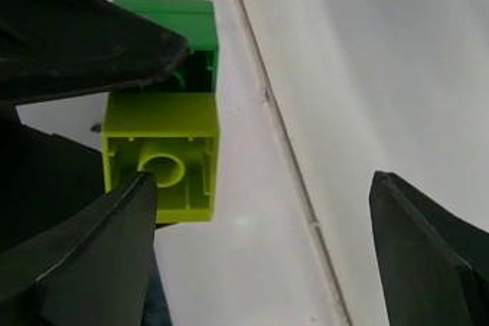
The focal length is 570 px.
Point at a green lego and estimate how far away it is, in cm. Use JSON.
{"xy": [162, 133], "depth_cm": 15.1}
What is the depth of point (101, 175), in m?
0.206
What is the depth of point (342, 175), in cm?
35.4
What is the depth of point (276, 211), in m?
0.448
